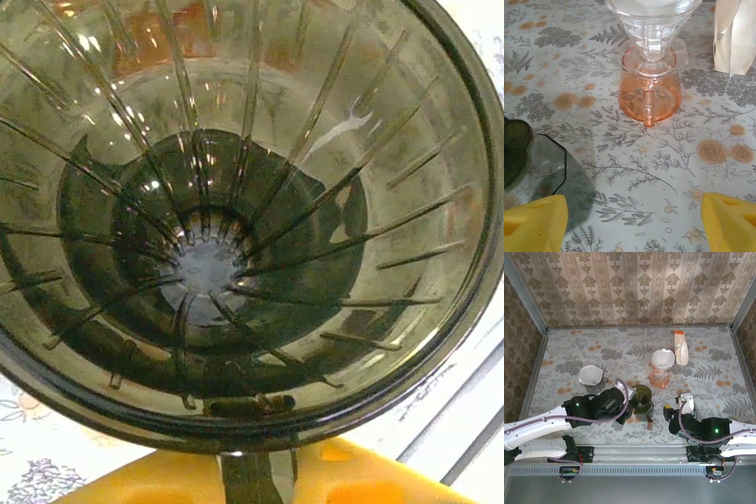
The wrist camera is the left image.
- Right or left: which way to slide the gripper toward the smoked-green dripper near column 207, row 198?
A) right
B) left
- B
- How far should the fingers shift up or down, in the wrist frame, to be in line with the smoked-green dripper near column 207, row 198?
A) 2.8 cm up
B) 2.8 cm down
- A
- Quick check: fingertips to the smoked-green dripper near column 207, row 198, along the approach axis, how far?
A) 7.4 cm
B) 4.6 cm
C) 2.8 cm
- A
